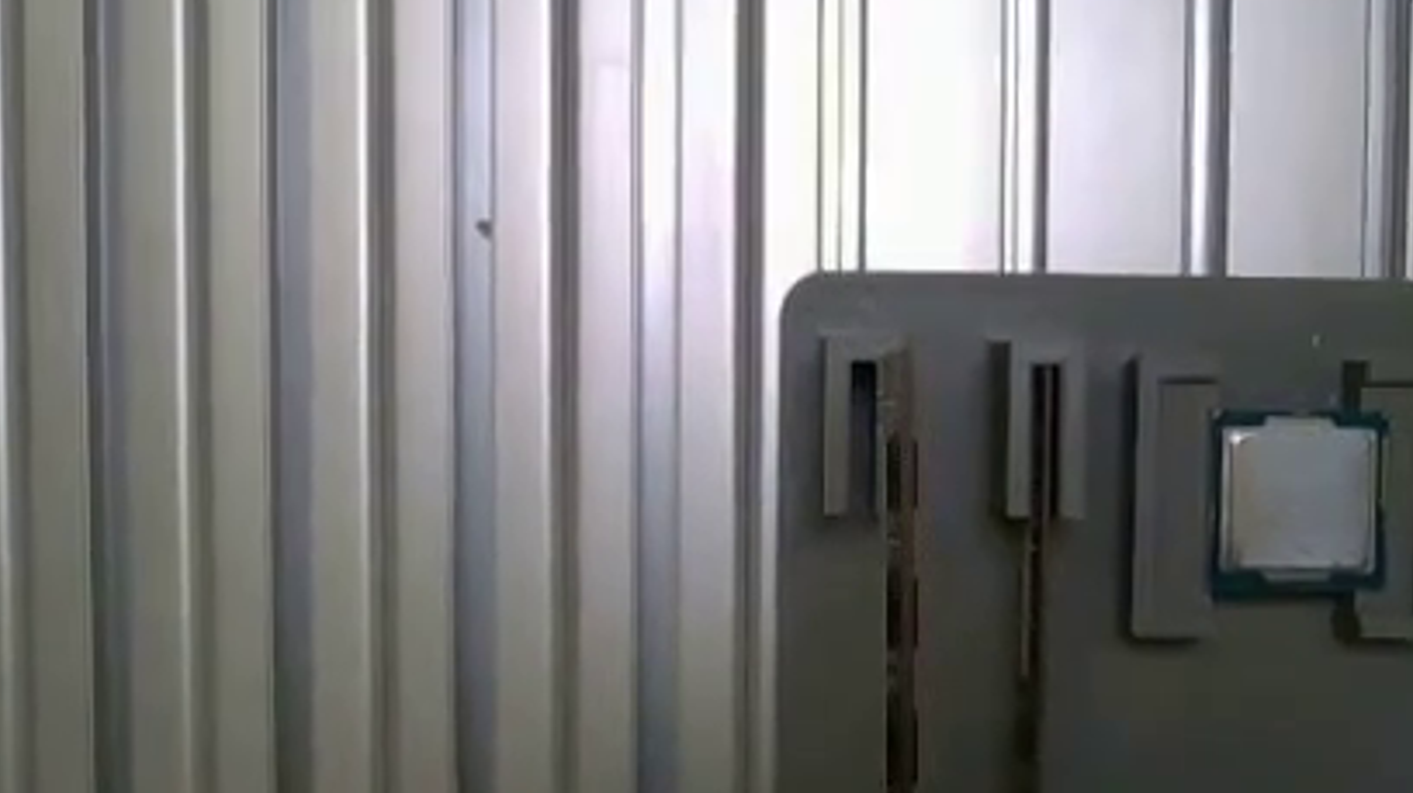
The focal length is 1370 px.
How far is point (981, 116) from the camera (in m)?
0.292
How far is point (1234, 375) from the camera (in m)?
0.284
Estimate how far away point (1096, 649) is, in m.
0.289
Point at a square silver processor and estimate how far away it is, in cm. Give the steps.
Location: (1300, 476)
Opposite edges: (1298, 417), (1298, 583)
Span in pixels = 583 − 417 = 166 px
True span ≈ 3.4 cm
Depth = focal length × true span ÷ span in pixels = 1370 × 3.4 ÷ 166 = 28.1 cm
